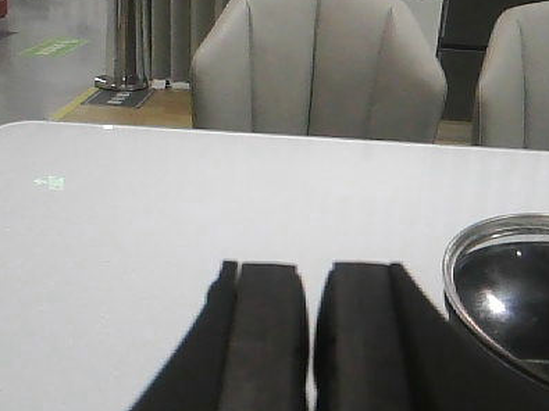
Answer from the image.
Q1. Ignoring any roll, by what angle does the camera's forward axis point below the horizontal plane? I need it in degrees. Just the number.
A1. 24

